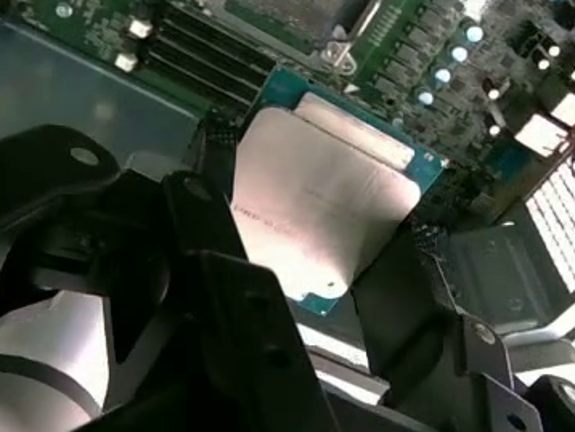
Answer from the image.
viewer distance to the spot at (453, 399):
100 mm
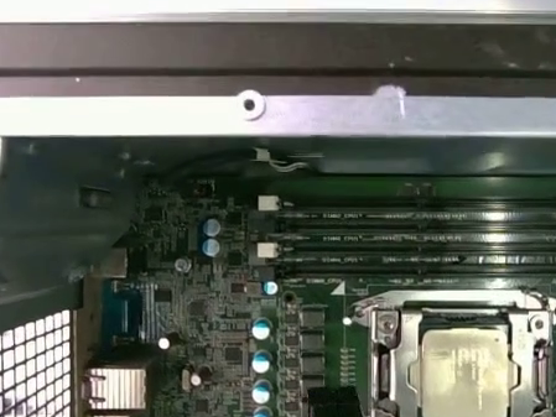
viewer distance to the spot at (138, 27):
81 mm
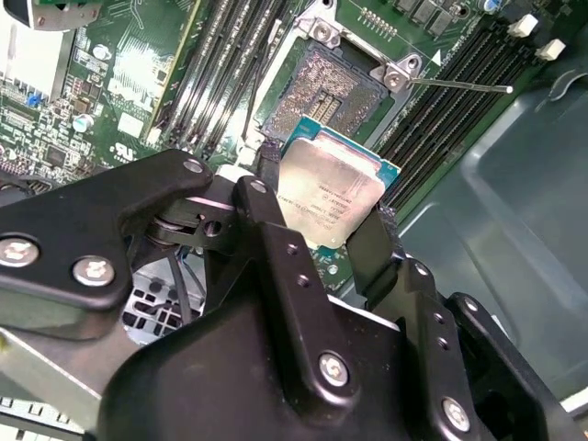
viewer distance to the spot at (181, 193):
96 mm
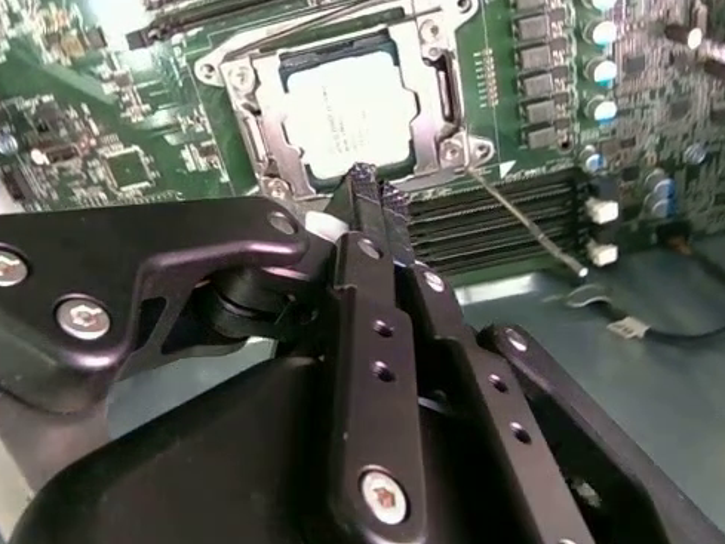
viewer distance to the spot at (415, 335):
110 mm
